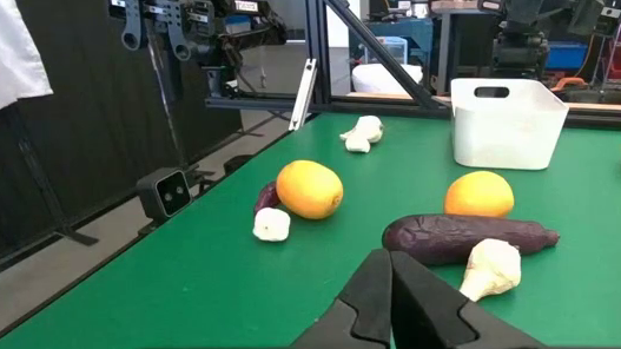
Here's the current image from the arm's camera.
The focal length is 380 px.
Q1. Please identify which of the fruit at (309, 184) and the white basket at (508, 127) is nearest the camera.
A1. The fruit

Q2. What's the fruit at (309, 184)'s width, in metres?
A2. 0.07 metres

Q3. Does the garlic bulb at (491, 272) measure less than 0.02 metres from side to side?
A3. No

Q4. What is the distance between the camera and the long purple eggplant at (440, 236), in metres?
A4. 0.32 metres

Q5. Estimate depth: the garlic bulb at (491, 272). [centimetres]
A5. 28 centimetres

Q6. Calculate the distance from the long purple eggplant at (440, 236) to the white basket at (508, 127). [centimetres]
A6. 23 centimetres

